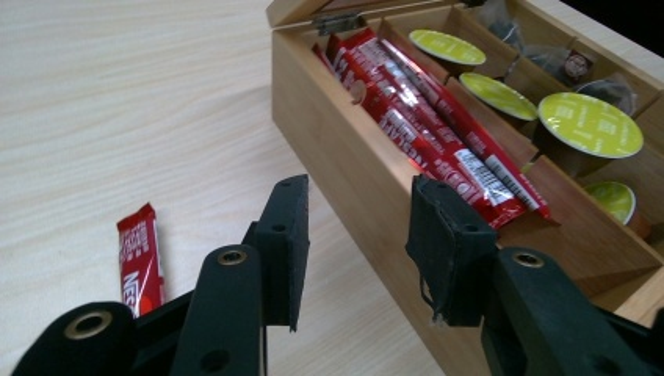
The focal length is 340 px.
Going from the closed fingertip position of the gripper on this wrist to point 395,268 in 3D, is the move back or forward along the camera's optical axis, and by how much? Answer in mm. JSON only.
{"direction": "forward", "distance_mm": 68}

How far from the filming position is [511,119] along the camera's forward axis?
0.191 metres

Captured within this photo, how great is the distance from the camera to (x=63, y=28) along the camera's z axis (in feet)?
1.006

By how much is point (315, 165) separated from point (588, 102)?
16.7 centimetres

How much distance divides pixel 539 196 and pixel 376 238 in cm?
8.3

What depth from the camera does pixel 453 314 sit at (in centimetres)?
8.0

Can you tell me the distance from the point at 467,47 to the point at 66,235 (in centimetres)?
27.7

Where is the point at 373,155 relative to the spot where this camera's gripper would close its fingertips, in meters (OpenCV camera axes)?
(0.010, -0.022, 0.049)

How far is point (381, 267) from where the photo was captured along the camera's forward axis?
19.4 centimetres

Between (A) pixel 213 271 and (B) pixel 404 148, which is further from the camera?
(B) pixel 404 148

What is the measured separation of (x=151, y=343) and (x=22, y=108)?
27.6cm

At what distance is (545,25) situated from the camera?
27.3 centimetres

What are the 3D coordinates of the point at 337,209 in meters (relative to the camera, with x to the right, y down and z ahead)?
(0.005, 0.014, 0.220)

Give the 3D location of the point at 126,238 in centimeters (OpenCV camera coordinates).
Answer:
(-11.4, 2.9, 18.8)

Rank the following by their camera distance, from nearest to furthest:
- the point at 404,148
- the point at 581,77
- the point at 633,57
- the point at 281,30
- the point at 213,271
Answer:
the point at 213,271, the point at 404,148, the point at 281,30, the point at 581,77, the point at 633,57

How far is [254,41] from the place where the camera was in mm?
334

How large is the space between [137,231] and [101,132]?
9.9 cm

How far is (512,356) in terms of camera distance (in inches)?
2.60

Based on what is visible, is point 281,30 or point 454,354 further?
point 281,30

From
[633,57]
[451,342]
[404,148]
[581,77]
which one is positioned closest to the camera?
[451,342]

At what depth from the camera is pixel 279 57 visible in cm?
21.6

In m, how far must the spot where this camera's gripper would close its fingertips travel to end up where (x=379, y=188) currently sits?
0.055

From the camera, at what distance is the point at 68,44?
29.4 centimetres

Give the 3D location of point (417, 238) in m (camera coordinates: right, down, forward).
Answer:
(0.025, 0.015, 0.098)

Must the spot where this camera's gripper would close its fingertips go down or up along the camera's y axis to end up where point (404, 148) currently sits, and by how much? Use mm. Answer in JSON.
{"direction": "up", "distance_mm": 27}

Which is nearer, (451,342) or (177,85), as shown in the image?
(451,342)

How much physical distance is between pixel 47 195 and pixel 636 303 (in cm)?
30.1
